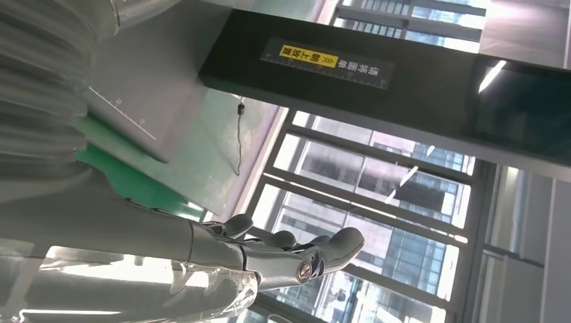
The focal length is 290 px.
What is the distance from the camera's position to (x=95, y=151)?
0.336 m

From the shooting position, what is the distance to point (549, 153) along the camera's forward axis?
1.025ft

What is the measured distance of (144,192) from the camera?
17.57 inches

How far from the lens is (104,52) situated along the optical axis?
10.75 inches

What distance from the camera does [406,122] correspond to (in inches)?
13.77

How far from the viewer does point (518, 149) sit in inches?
12.54

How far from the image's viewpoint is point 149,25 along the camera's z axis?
12.22 inches
